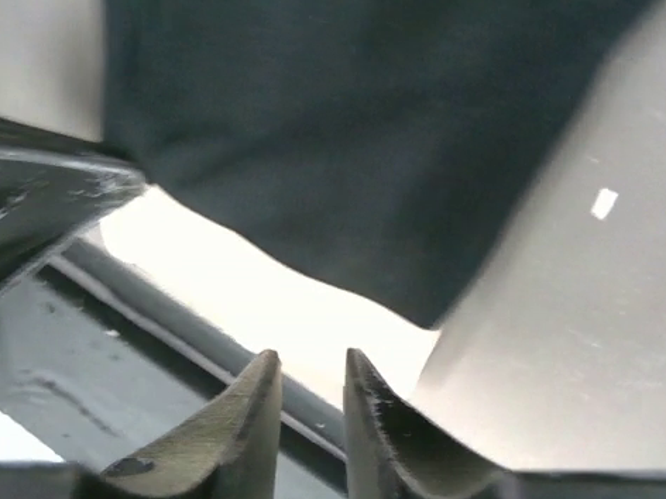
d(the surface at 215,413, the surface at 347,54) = 110 millimeters
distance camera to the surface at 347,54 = 161 millimeters
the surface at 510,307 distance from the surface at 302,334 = 78 millimeters
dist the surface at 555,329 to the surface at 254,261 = 105 millimeters
